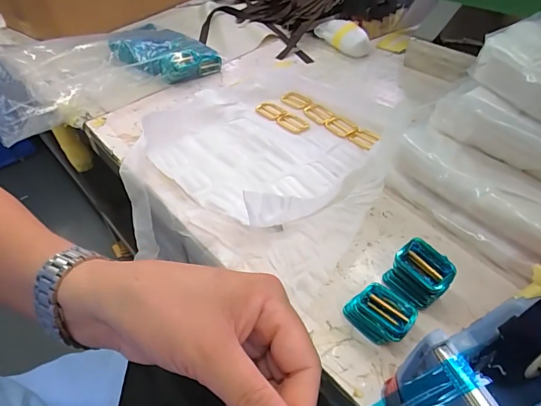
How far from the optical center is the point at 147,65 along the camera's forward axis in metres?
0.62

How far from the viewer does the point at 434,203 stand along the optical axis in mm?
396

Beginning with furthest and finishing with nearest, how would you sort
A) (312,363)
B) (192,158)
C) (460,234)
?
1. (192,158)
2. (460,234)
3. (312,363)

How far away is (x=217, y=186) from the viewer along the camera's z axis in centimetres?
45.4

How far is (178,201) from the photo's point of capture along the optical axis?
0.45m

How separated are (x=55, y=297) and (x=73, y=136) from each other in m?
0.90

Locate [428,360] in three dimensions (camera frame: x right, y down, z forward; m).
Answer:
(0.093, 0.092, 0.226)

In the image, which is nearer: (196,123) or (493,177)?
(493,177)

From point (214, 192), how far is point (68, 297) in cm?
23.9

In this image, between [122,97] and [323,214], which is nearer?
[323,214]

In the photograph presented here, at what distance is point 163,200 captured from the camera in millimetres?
453

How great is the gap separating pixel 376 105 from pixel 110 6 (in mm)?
861

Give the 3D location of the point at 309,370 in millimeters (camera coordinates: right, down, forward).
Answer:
(22, 94, 217)

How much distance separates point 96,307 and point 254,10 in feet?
2.64

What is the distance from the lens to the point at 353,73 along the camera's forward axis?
65.2 cm

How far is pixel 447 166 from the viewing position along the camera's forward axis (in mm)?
361

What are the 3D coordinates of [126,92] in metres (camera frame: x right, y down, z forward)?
(-0.237, -0.183, 0.634)

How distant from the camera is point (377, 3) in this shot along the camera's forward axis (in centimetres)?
69.9

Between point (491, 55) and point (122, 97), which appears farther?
point (122, 97)

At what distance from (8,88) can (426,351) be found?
0.71 meters

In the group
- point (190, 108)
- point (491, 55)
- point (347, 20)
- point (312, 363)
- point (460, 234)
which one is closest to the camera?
point (312, 363)

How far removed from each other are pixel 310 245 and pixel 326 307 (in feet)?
0.20

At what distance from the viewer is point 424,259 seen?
1.059 ft
